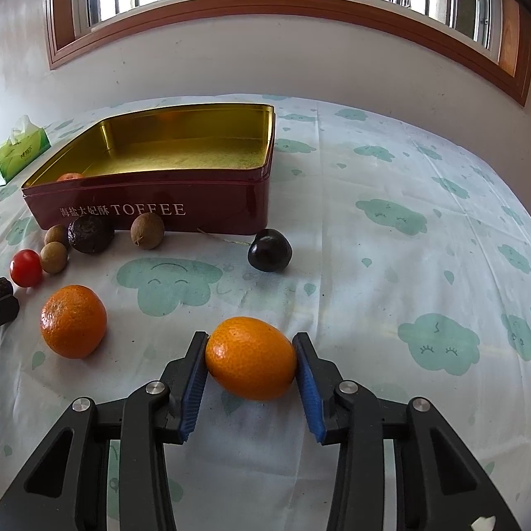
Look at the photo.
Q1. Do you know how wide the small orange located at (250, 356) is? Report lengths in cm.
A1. 3.8 cm

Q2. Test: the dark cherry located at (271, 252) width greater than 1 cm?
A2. Yes

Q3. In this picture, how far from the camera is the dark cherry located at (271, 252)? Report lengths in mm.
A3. 146 mm

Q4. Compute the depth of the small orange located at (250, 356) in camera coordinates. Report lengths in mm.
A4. 93 mm

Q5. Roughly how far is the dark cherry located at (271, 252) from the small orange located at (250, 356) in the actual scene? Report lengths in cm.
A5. 7.0 cm

